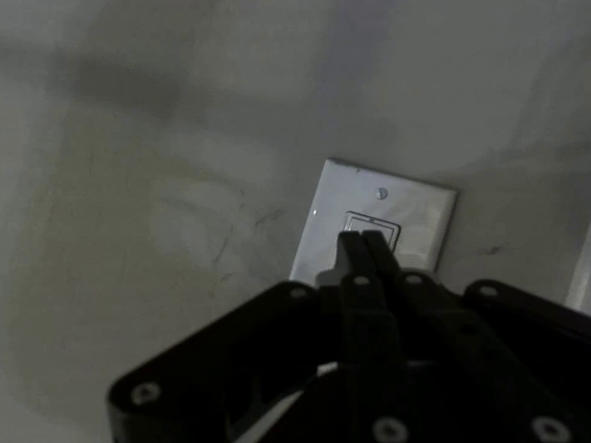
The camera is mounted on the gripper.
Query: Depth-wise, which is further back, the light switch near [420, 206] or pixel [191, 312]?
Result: pixel [191, 312]
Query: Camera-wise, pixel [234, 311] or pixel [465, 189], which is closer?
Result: pixel [234, 311]
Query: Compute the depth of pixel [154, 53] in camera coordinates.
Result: 33.4 cm
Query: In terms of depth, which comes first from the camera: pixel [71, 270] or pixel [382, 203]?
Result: pixel [382, 203]
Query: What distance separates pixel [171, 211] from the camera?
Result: 31.7 cm
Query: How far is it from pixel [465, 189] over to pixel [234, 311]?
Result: 19.0 cm
